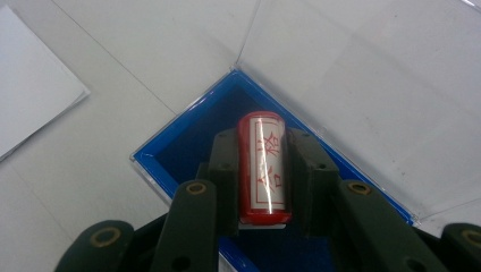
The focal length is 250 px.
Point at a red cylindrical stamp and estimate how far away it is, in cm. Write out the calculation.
Location: (261, 127)
Edges: (262, 111), (265, 224)
Apparent size = √((265 − 262)² + (224 − 111)²) = 113 px
Real size ≈ 4.5 cm
Depth = focal length × real size ÷ apparent size = 250 × 4.5 ÷ 113 = 10.0 cm
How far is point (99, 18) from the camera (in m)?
0.19
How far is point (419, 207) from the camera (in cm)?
14.7
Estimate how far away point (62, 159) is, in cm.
15.0
